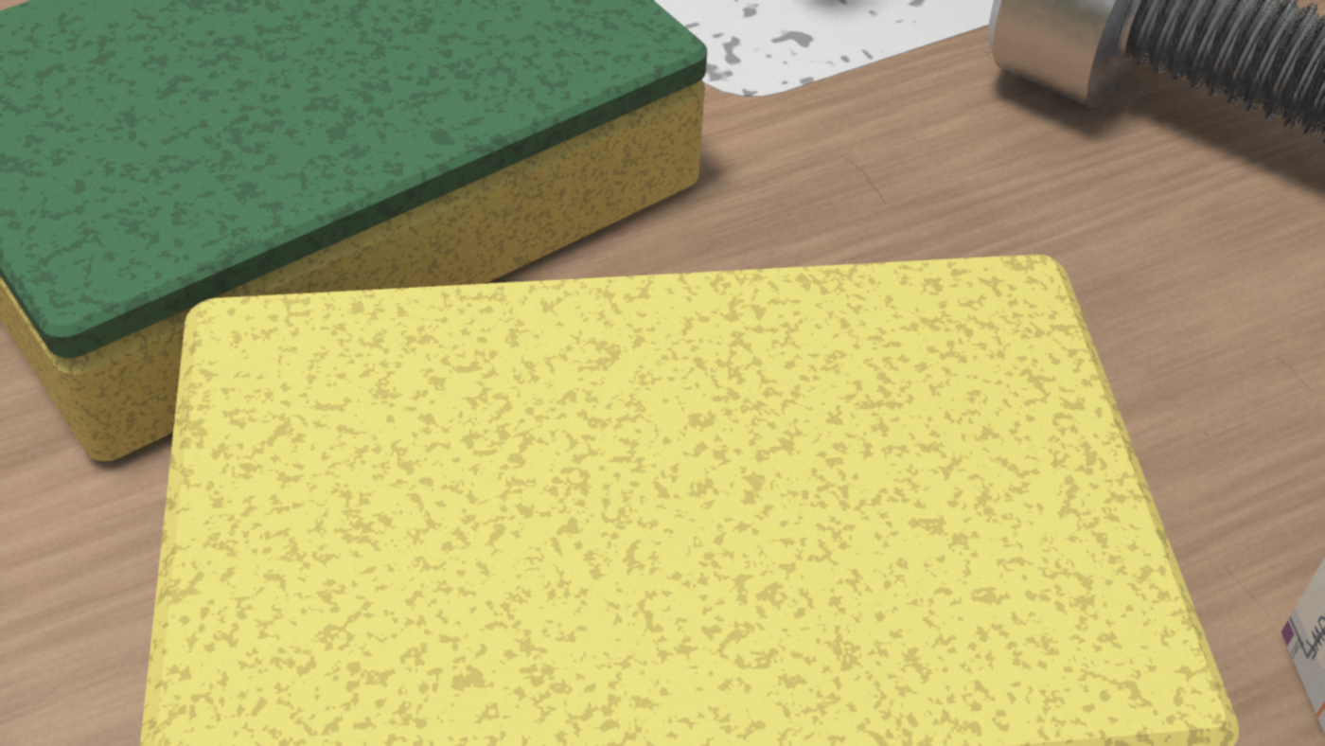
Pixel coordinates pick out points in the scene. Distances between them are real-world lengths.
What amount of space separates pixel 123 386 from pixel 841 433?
0.312 feet

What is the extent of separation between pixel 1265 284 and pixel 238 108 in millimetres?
159

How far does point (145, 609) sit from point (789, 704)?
9.0 centimetres

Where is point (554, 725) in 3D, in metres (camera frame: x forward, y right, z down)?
(0.169, -0.011, 0.036)

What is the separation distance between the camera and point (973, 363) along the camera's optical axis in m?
0.20

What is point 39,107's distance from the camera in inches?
9.19

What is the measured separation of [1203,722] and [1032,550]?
26 millimetres

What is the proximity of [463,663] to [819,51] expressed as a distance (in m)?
0.16

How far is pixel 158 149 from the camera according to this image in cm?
22.8

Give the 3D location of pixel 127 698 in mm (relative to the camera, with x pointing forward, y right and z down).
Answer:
(204, -66, 40)

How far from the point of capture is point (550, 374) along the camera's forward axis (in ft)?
0.66

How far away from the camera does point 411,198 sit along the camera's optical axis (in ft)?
0.75

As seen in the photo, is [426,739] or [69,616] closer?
[426,739]

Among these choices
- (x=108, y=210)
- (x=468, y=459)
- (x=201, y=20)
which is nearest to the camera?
(x=468, y=459)

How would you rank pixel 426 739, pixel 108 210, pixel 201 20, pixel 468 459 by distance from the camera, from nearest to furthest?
pixel 426 739, pixel 468 459, pixel 108 210, pixel 201 20

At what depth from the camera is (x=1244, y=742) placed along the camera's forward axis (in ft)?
0.67

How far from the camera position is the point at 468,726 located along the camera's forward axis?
169 mm

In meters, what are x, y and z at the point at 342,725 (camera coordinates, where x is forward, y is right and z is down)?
(0.168, -0.033, 0.036)

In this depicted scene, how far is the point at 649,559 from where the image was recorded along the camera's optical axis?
18.3 cm

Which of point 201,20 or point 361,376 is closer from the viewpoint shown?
point 361,376

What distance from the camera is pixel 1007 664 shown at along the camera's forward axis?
176mm

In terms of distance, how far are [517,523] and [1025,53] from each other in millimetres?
135

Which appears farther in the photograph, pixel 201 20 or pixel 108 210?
pixel 201 20
